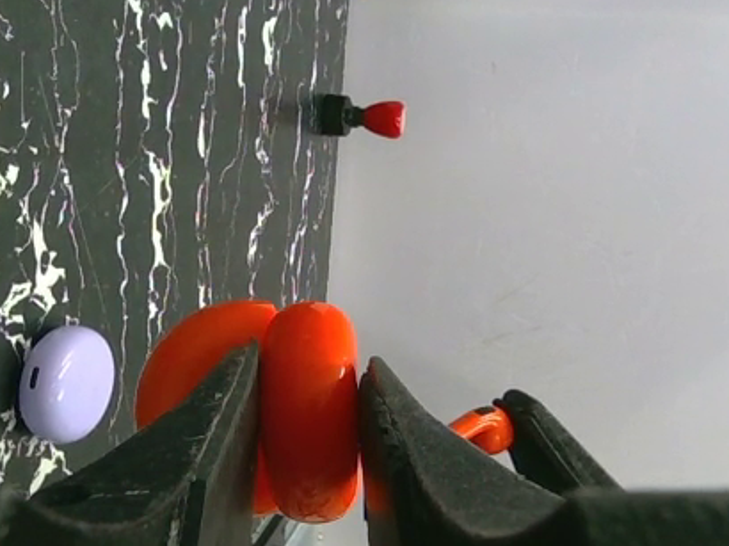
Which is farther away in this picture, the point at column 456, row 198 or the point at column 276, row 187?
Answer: the point at column 456, row 198
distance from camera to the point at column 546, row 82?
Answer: 736 mm
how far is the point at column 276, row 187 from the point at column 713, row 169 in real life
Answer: 445 mm
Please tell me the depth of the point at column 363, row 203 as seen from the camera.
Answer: 788 mm
